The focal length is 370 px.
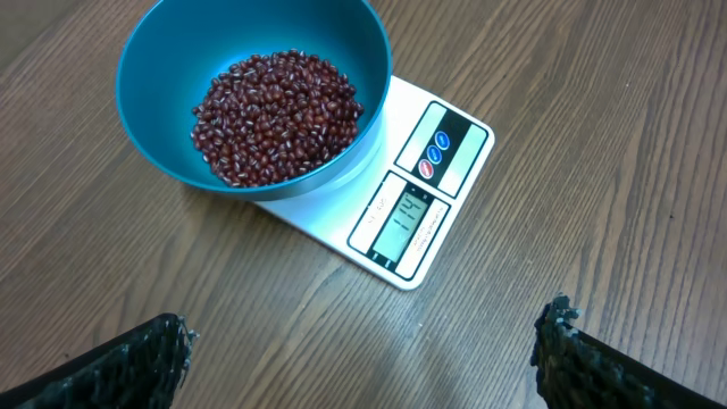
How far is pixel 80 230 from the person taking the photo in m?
0.299

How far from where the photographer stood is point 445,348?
0.266m

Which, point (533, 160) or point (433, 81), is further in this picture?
point (433, 81)

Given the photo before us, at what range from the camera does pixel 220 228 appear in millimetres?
297

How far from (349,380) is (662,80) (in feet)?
1.238

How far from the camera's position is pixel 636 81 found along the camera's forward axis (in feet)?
1.094

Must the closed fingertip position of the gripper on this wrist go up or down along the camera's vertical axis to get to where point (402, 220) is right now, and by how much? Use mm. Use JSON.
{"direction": "up", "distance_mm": 22}

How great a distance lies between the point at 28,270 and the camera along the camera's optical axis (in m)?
0.289

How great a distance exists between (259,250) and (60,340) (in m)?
0.159

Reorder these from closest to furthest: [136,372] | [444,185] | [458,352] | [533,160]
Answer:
[136,372], [458,352], [444,185], [533,160]

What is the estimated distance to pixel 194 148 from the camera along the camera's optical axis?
10.44 inches

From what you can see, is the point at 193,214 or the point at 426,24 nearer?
the point at 193,214

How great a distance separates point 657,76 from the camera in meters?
0.335

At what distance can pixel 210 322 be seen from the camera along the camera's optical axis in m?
0.274

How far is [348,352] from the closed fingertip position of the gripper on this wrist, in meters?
0.186

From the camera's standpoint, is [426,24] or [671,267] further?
[426,24]

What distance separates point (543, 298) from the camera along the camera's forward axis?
10.85 inches

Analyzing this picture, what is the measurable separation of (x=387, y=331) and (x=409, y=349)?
0.065ft

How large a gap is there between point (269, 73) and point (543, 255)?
9.95 inches

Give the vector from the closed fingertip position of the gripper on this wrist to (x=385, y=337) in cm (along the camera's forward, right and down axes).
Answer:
(17.3, 1.6, 6.2)

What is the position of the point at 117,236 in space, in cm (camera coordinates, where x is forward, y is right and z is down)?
(29.7, -20.1, 2.5)

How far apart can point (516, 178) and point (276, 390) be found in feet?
0.809

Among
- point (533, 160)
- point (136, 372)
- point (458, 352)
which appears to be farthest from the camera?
point (533, 160)

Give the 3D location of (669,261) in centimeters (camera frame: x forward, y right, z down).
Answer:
(28.2, 23.5, 4.3)

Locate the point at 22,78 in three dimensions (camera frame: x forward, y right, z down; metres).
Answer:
(0.347, -0.326, -0.121)

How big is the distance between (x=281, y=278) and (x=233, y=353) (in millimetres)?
63

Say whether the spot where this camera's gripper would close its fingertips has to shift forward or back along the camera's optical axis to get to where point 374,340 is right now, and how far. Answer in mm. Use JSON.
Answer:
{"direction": "forward", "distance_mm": 173}
